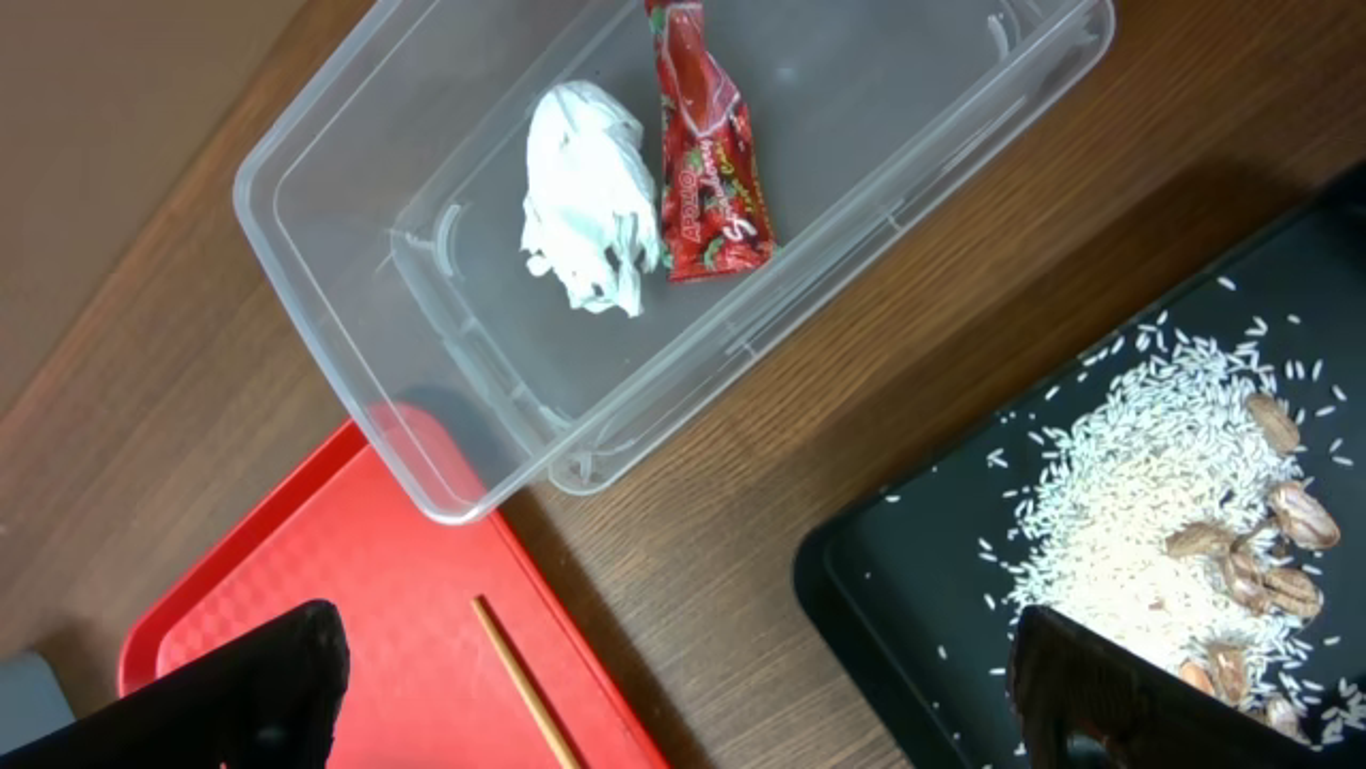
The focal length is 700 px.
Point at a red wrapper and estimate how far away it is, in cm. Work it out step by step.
Location: (718, 231)
Endpoints: (664, 141), (751, 126)
Size in pixels = √((751 − 664)² + (141 − 126)²) = 88 px
Real size ≈ 4.0 cm
Distance from the camera = focal length × real size ÷ size in pixels = 700 × 4.0 ÷ 88 = 31.8 cm
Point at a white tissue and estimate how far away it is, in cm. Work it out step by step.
Location: (590, 184)
Endpoints: (588, 308), (600, 88)
Size in pixels = √((600 − 588)² + (308 − 88)²) = 220 px
Real size ≈ 10.1 cm
Distance from the camera = focal length × real size ÷ size in pixels = 700 × 10.1 ÷ 220 = 32.1 cm
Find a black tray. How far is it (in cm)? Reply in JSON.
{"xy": [893, 575], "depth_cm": 30.5}
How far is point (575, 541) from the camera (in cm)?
35.4
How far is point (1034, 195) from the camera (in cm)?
29.1
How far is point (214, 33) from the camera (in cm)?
42.7
